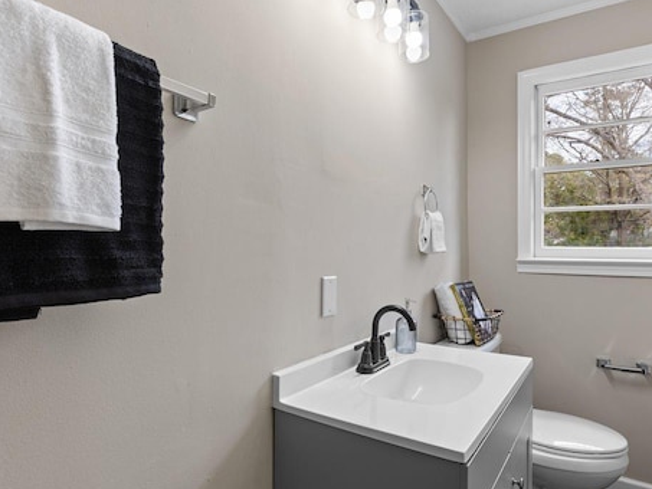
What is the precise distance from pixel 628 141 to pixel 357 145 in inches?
60.5

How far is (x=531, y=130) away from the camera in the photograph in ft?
7.46

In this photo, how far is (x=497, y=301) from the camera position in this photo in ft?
7.66

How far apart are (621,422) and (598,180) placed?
120 centimetres

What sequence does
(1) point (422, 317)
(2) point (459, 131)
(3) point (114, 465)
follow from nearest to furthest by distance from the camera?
(3) point (114, 465), (1) point (422, 317), (2) point (459, 131)

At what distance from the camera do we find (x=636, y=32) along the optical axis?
2.01 meters

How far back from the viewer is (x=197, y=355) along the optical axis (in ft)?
3.03

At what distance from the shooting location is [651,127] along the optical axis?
2.00 m

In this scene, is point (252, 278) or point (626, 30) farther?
point (626, 30)

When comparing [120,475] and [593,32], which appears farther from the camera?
[593,32]

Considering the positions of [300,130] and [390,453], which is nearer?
[390,453]

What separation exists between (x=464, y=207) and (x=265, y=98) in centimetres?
162

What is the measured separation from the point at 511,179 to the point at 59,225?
2225mm

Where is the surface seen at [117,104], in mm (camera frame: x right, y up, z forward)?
(-317, 214, 688)

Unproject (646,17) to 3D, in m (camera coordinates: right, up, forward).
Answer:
(1.53, 1.08, 1.99)

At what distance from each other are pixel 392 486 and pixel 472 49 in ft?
7.86

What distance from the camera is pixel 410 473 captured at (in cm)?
84

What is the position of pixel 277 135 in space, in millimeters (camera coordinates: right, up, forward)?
(-122, 277, 1120)

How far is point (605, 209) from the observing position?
2.09m

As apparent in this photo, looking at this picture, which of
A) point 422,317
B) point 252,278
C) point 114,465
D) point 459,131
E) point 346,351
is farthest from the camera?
point 459,131

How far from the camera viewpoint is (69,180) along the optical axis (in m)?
0.58

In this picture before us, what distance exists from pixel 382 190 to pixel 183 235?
0.85m

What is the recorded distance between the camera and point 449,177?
2.20 metres
